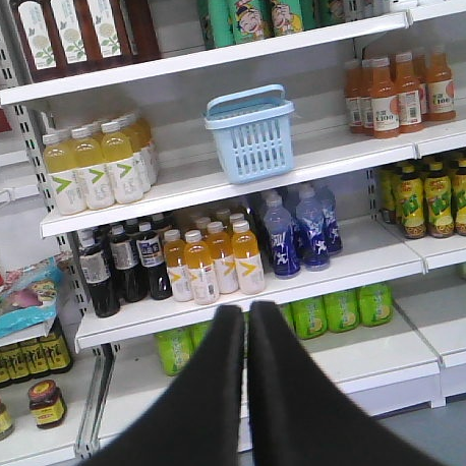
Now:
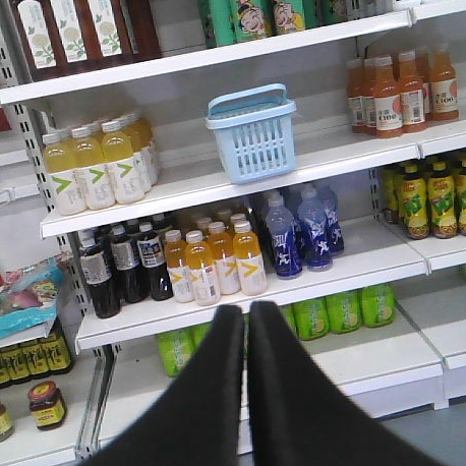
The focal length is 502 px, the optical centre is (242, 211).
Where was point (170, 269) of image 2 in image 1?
[169, 268]
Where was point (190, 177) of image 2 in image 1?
[189, 177]
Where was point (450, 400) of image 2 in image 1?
[446, 398]
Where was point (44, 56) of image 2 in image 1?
[44, 57]
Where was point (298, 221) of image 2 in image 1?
[296, 221]
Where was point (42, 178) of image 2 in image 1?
[42, 178]
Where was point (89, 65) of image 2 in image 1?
[88, 66]
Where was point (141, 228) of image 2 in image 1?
[141, 228]
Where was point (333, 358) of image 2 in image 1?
[331, 357]
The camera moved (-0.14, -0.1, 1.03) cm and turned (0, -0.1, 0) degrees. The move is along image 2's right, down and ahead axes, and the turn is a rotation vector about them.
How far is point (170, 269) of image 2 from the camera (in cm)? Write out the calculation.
In image 1: (169, 268)
Lens distortion: small
With the camera's turn undone = (169, 268) rotated by (0, 0.1, 0) degrees = (170, 268)
Disparity in y = 268 − 269 = -1 px, too small to triangulate
Depth ≈ 126.1 cm
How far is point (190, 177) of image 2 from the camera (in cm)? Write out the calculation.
In image 1: (189, 177)
Lens distortion: small
With the camera's turn undone = (189, 177) rotated by (0, 0.1, 0) degrees = (190, 177)
Disparity in x = 190 − 190 = 0 px, too small to triangulate
Depth ≈ 129.9 cm
